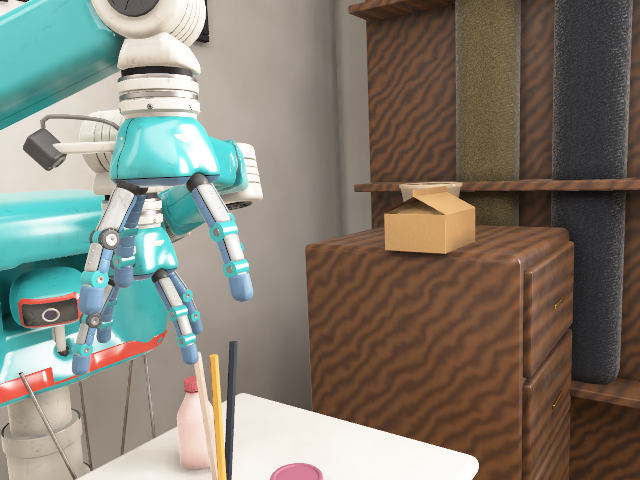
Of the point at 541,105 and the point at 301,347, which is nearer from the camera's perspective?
the point at 541,105

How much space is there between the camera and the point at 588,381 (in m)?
1.47

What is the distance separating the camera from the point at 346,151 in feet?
7.66

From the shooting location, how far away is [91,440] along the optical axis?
1435 millimetres

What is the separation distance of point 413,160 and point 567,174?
49.0 centimetres

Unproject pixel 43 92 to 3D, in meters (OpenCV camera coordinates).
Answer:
(-0.209, -0.112, 0.412)

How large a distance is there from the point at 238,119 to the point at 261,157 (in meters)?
0.17

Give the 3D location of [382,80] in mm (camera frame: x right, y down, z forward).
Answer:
(205, -524, 1789)

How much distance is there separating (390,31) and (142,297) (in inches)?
48.16

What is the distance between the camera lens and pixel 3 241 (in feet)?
2.50

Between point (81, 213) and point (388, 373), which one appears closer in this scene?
point (81, 213)

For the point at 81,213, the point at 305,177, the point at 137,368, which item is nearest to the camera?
the point at 81,213

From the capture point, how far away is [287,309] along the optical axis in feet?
6.90

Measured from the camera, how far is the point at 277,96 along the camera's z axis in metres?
2.00

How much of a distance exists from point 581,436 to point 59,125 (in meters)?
1.65

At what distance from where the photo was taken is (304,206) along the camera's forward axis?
2163 mm

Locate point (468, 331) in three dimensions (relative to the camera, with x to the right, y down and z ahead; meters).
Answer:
(0.306, 0.188, 1.120)

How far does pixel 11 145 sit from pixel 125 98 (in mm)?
1014

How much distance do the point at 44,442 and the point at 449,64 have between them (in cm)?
143.0

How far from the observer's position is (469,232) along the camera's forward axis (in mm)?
1215

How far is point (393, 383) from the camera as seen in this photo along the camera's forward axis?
48.82 inches

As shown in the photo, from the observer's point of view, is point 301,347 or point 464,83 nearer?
point 464,83

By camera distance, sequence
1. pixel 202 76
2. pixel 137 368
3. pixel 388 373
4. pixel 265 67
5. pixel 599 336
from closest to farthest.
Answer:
pixel 388 373, pixel 599 336, pixel 137 368, pixel 202 76, pixel 265 67
